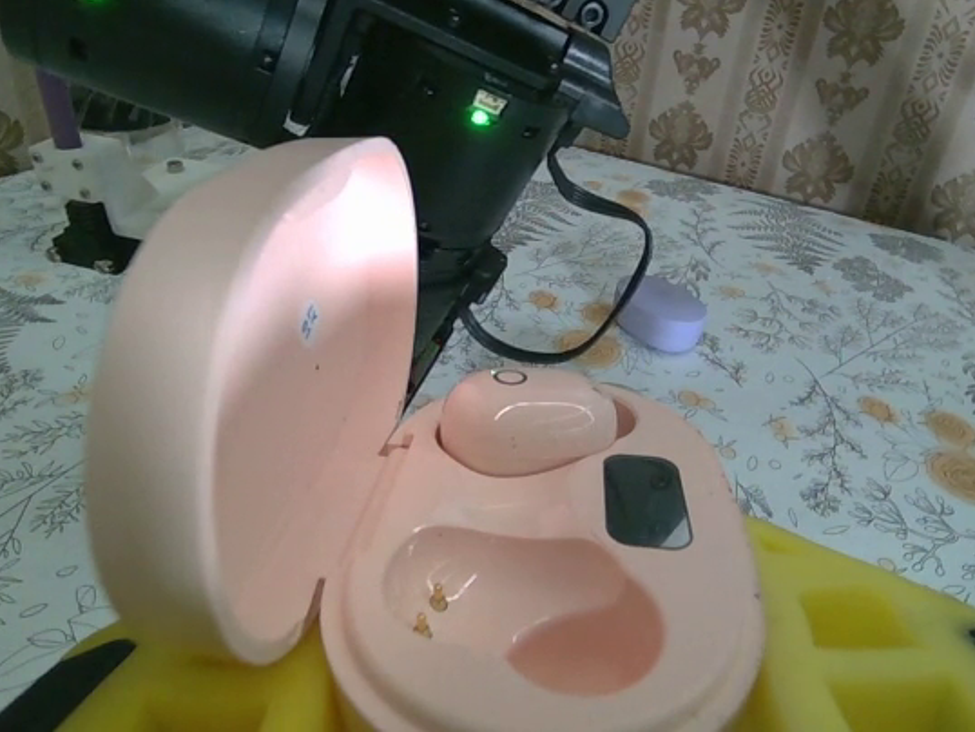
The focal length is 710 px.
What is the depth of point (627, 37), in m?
0.721
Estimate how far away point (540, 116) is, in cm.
17.3
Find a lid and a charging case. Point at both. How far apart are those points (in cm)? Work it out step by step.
Lid: pixel (241, 437), depth ≈ 5.5 cm
Charging case: pixel (265, 504), depth ≈ 6.0 cm
Gap across the image ≈ 0.7 cm
Depth gap = 6.0 - 5.5 = 0.5 cm
Distance = √(gap across the image² + depth gap²) = √(0.7² + 0.5²) = 0.9 cm
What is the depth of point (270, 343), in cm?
6.2
